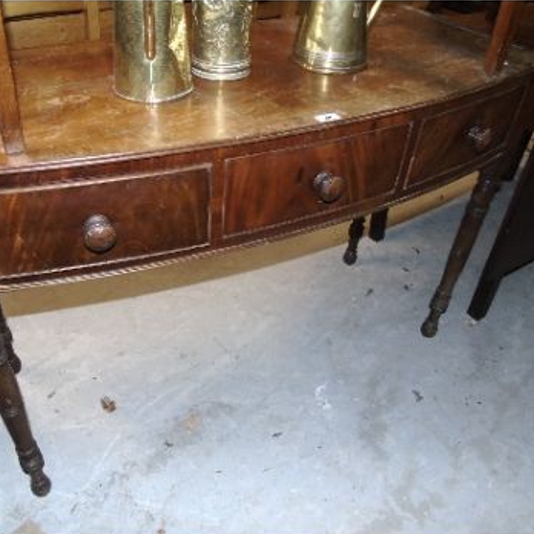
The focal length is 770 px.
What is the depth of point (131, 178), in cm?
135.6
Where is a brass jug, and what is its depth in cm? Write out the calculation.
Location: (151, 51)
Edges: (146, 2), (155, 102)
Span in the image = √((155 − 146)² + (102 − 2)²) = 100 px
Physical span ≈ 18.6 cm
Distance = focal length × physical span / span in the image = 770 × 18.6 / 100 = 143.2 cm
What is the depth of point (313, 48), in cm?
162.6
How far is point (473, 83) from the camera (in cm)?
162.8
